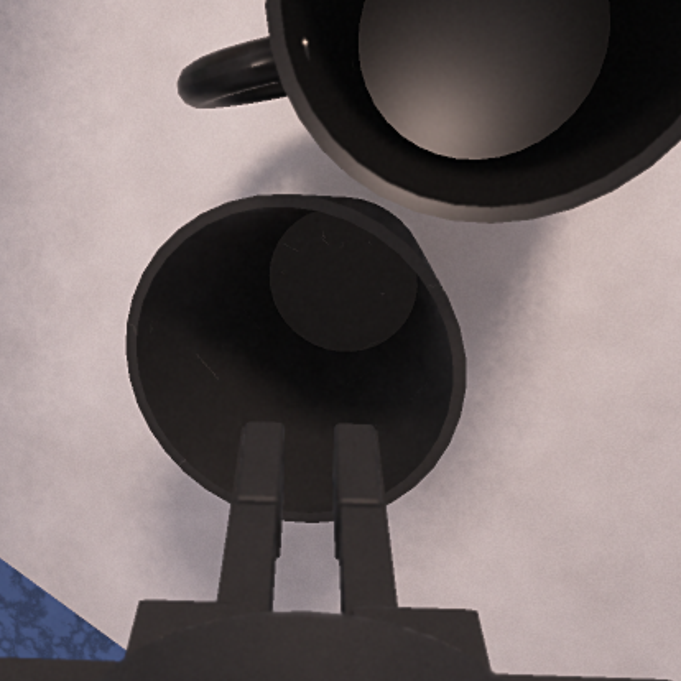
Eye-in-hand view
[INFO] the cup at pixel <296, 342> forward distance from tips along the gripper's pointing direction: 0.107m
[INFO] tool tip to the mug at pixel <504, 9> along axis: 0.126m
[INFO] finger alignment to the mug at pixel <504, 9>: 0.059m right, 0.069m up
[INFO] the spot at pixel <262, 287> left/right of gripper: left
[INFO] fingertips → the spot at pixel <546, 329>: 0.135m
